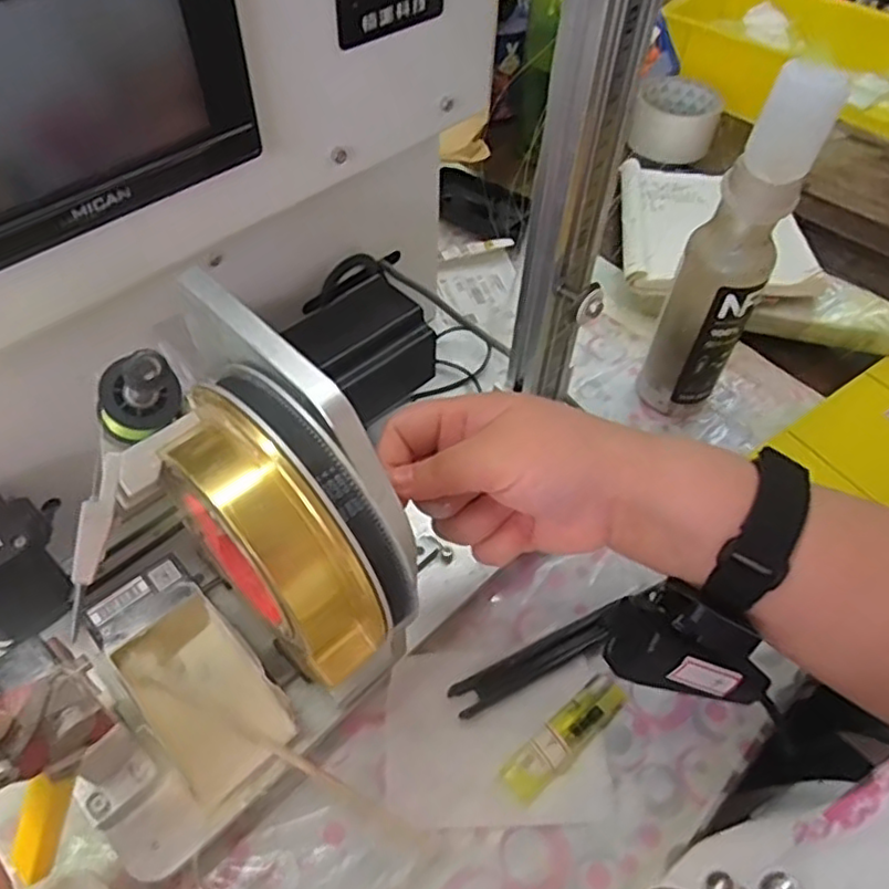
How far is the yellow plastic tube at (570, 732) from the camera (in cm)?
36.4
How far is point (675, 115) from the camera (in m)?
0.654
